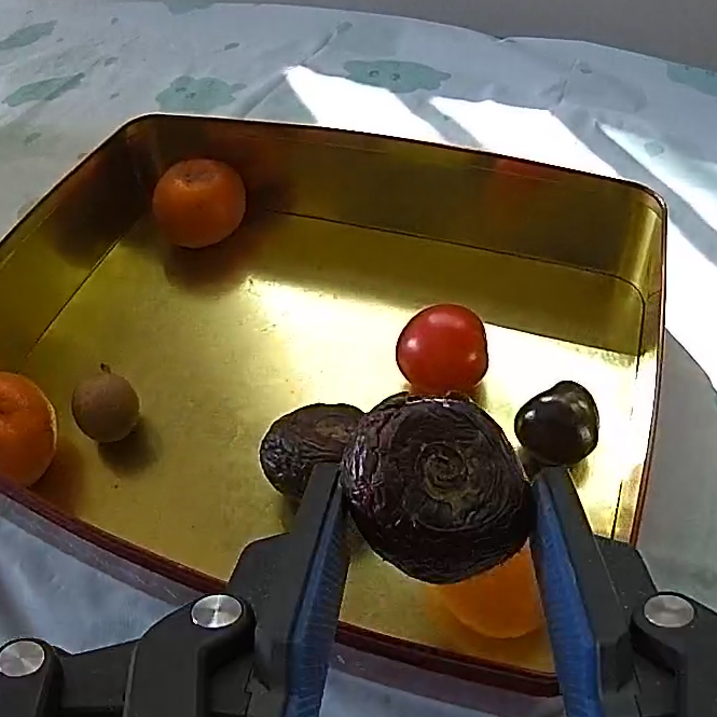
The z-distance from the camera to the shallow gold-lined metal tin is 289 millimeters.
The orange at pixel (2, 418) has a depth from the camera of 182 millimeters.
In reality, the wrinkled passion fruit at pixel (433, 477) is 30 millimeters wide.
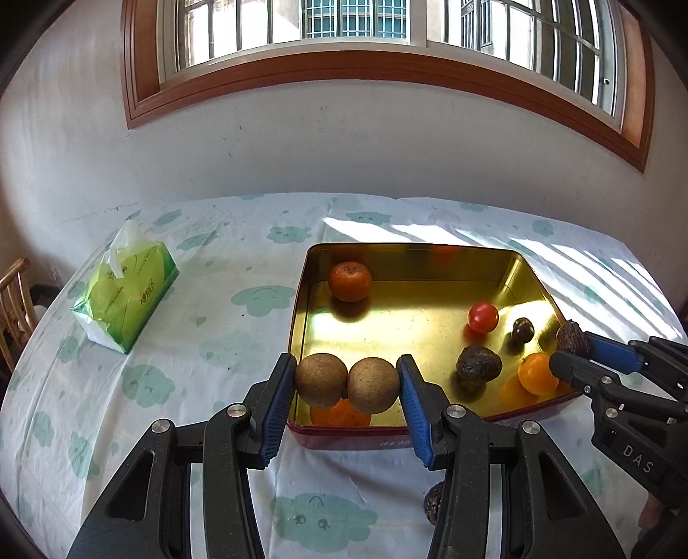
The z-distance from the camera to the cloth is 241 millimeters.
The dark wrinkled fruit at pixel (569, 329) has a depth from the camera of 123 millimeters.
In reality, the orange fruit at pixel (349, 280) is 41 millimeters wide.
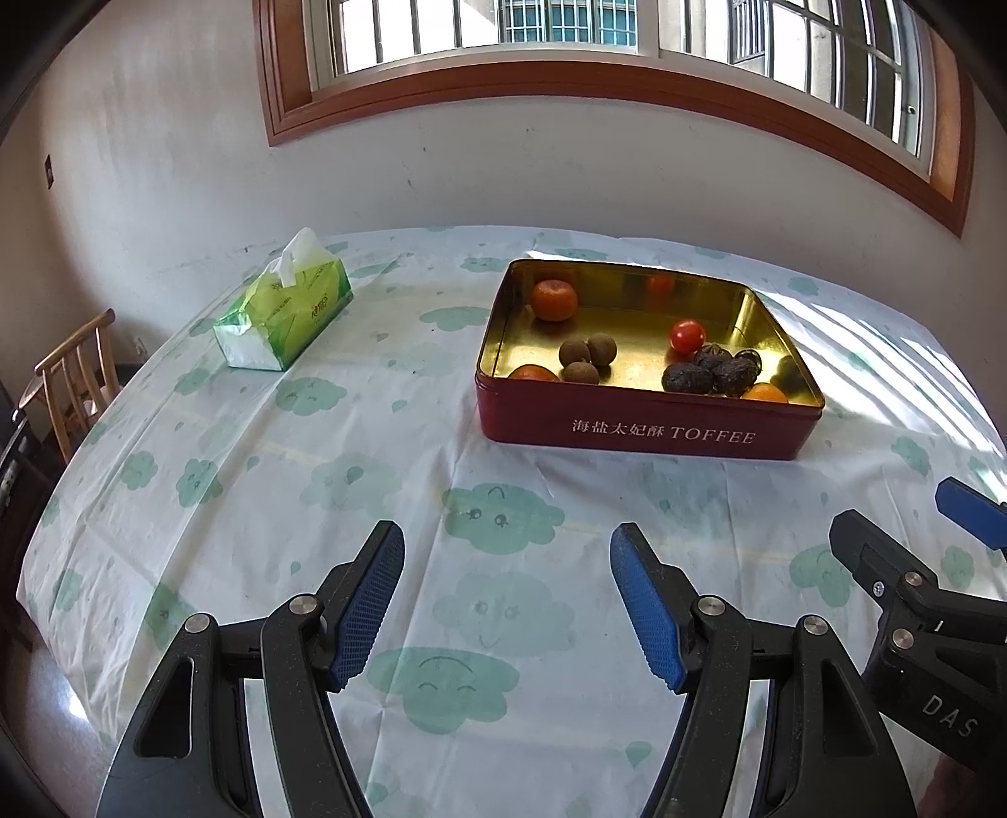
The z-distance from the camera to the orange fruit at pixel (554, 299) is 325 millimeters.
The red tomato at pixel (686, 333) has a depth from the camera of 291 millimeters.
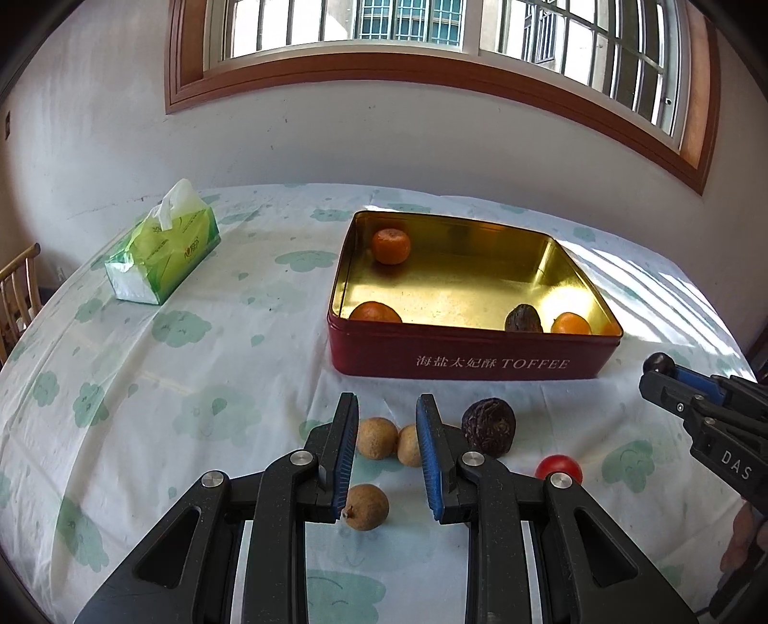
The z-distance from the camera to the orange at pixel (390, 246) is 295 millimeters.
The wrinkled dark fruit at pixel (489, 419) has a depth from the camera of 157 millimeters.
